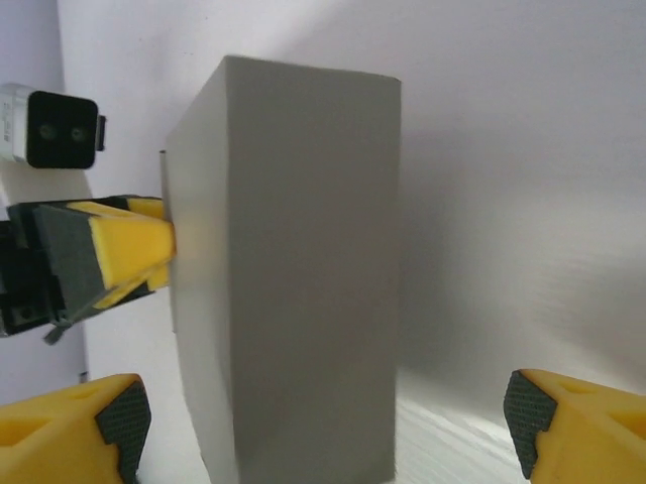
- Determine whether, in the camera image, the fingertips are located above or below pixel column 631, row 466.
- The fingertips appear above pixel column 631, row 466 in the camera image.
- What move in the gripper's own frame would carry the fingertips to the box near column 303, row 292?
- The hand-frame displacement from the fingertips to the box near column 303, row 292 is 0.2 inches left, 1.2 inches up and 0.1 inches back.
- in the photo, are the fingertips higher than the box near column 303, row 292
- No.
